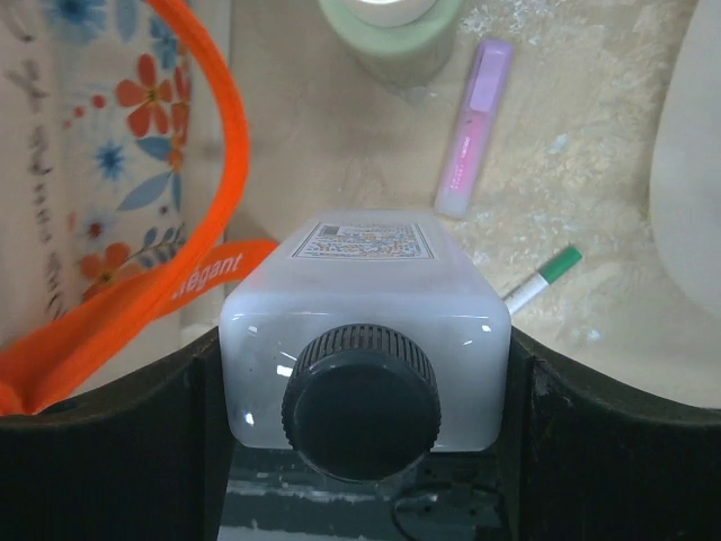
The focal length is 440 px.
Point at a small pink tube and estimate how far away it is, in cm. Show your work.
Position in the image: (473, 129)
Endpoints: (449, 215), (498, 39)
Span in the image = √((498 − 449)² + (215 − 39)²) = 183 px
Real span ≈ 11.9 cm
Distance from the camera = focal length × real span / span in the image = 440 × 11.9 / 183 = 28.6 cm
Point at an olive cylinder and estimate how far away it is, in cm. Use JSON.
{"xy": [389, 27], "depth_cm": 18.0}
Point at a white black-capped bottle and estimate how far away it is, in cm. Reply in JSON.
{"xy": [361, 327], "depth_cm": 10.0}
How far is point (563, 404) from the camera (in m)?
0.083
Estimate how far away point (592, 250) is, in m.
0.327
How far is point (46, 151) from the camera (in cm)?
19.3
